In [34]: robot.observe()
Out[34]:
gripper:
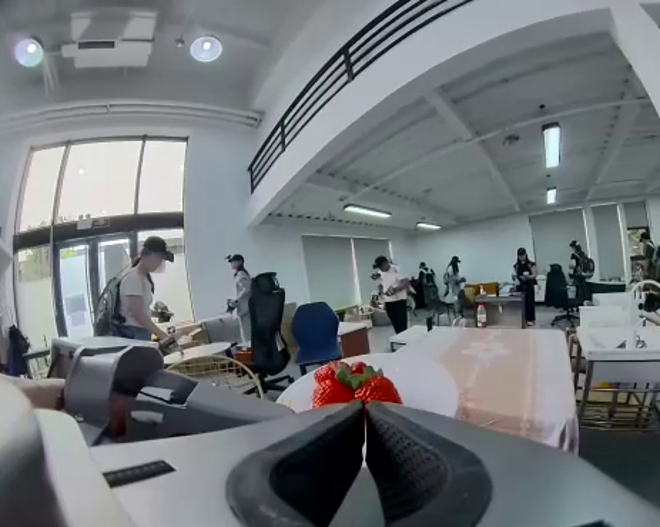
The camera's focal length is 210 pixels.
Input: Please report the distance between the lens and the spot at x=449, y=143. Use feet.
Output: 8 feet.
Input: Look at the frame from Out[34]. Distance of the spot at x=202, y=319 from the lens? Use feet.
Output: 12 feet.
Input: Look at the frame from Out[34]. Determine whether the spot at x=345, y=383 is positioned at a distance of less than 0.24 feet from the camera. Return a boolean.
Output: False
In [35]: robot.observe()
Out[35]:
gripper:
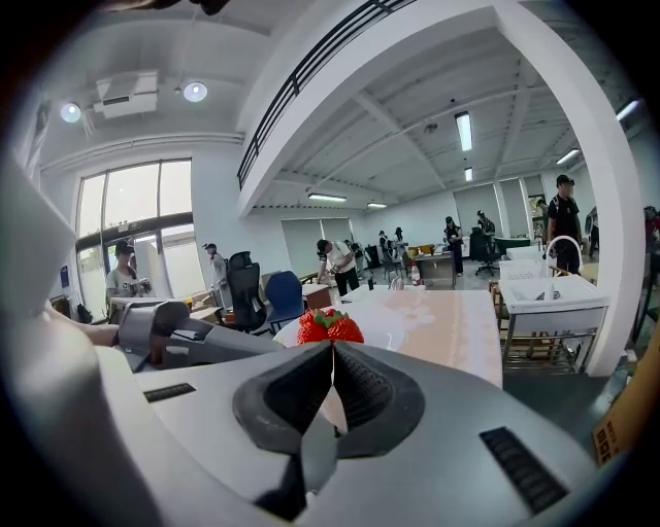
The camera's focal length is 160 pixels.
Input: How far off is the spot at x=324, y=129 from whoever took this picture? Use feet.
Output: 6 feet.
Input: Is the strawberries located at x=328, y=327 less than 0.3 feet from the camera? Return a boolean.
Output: False
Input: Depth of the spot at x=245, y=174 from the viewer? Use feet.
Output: 11 feet.
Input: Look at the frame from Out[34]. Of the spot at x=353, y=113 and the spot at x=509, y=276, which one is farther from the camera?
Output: The spot at x=509, y=276.
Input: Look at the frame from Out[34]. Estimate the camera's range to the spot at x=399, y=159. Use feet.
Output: 9 feet.
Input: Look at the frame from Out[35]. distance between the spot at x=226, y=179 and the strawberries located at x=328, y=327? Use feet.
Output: 17 feet.
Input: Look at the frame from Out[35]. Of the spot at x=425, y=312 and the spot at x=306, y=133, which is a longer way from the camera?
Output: The spot at x=306, y=133.
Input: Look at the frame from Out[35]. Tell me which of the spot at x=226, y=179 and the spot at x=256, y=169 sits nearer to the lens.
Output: The spot at x=256, y=169.
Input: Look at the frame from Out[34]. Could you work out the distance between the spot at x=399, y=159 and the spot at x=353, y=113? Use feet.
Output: 4 feet.
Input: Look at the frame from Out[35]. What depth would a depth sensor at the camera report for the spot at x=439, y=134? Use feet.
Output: 6 feet.
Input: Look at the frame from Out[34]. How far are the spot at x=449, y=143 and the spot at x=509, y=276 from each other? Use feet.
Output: 13 feet.
